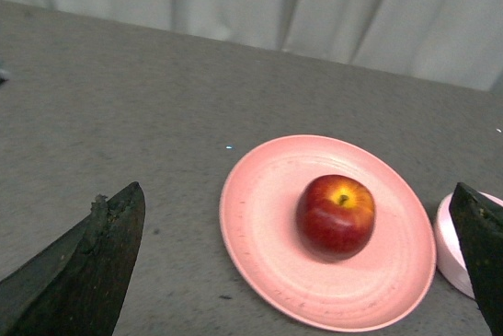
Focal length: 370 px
Q: Which direction, right or left, in the camera's frame, would you tell someone to slide the gripper so it sits level with the apple side to side?
1. right
2. left
A: 1.
Q: Which half of the photo should I crop off to keep the part of the plate @ [363, 293], right or left?
1. right
2. left
A: 2.
